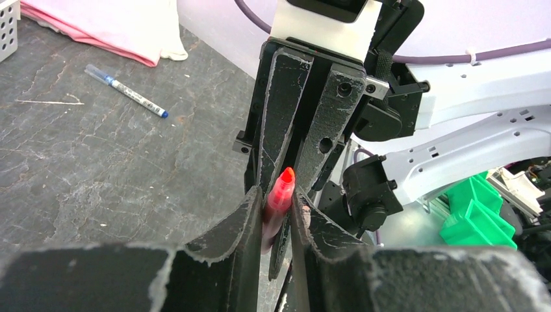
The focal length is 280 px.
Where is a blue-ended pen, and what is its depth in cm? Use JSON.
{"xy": [102, 77], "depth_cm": 42.6}
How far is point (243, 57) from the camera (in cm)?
68.1
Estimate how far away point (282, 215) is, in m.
0.132
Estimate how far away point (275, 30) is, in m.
0.165
